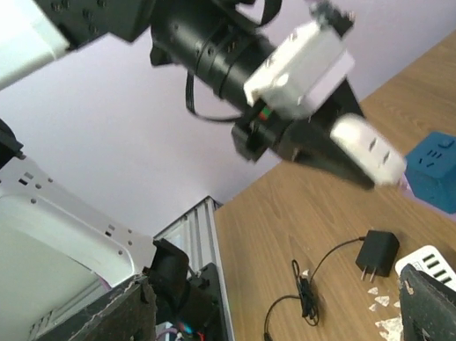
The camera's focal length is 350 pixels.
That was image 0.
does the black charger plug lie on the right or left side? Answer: right
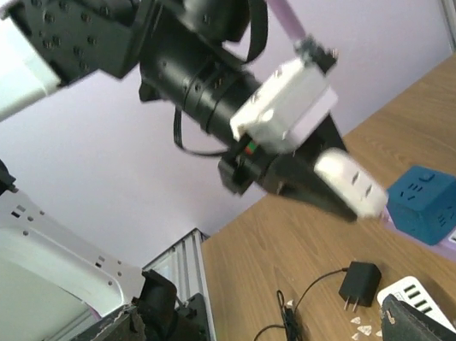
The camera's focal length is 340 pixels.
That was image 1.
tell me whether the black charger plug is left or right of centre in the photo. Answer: right
